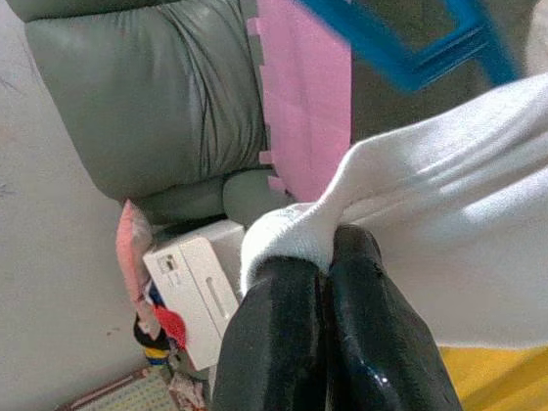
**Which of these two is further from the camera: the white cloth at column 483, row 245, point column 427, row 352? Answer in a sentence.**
Comparing point column 427, row 352 and the white cloth at column 483, row 245, the more distant object is the white cloth at column 483, row 245.

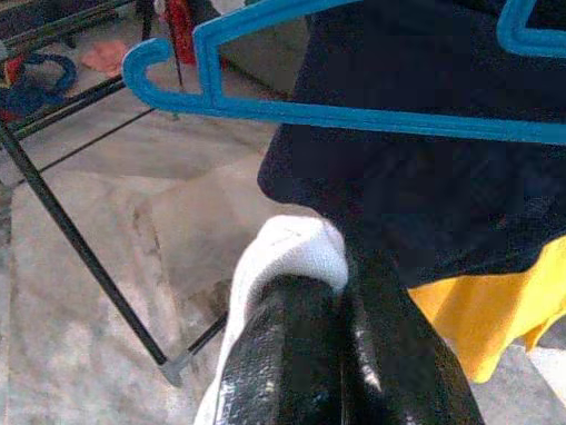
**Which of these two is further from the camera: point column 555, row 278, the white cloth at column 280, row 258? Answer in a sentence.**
Comparing the white cloth at column 280, row 258 and point column 555, row 278, the more distant object is point column 555, row 278.

